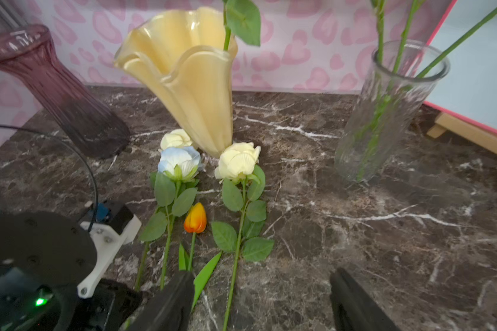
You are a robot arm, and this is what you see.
Alignment to the cream-yellow vase, two components please: lateral and vertical.
Answer:
left by 127 mm, up by 98 mm
distance gripper fingertips→the bluish-white rose seen at (x=180, y=161)?
Answer:
291 mm
Is the gripper's aim off the white rose seen at (x=239, y=156) by no more than 45 mm?
Answer:
no
I need to center on the orange tulip. Shift left or right?
Answer:
left
Tell me whether the jaws would still fall short of the white rose seen at (x=239, y=156) once pushed 100 mm along their axis.
Answer:
yes
